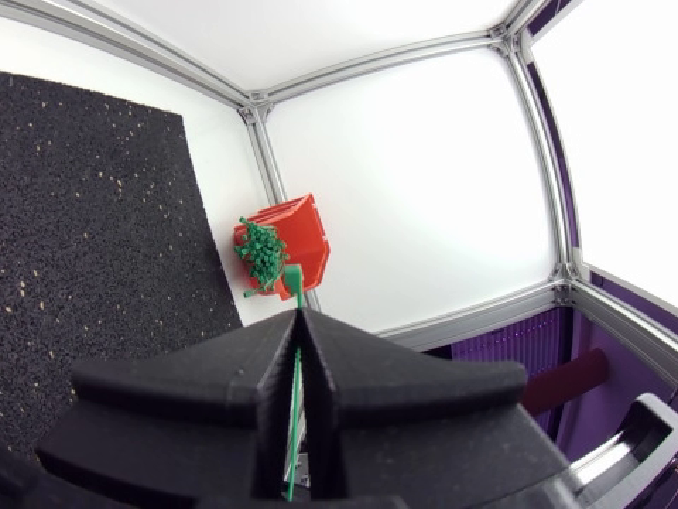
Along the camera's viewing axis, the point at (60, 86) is 0.190 m out.
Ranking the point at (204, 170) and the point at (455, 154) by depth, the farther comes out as the point at (455, 154).
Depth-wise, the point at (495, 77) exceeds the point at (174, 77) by 0.268 m.
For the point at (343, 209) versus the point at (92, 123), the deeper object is the point at (343, 209).
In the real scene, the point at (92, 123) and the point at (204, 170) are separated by 0.257 m, point to point.
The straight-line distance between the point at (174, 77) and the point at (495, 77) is 0.782 m.
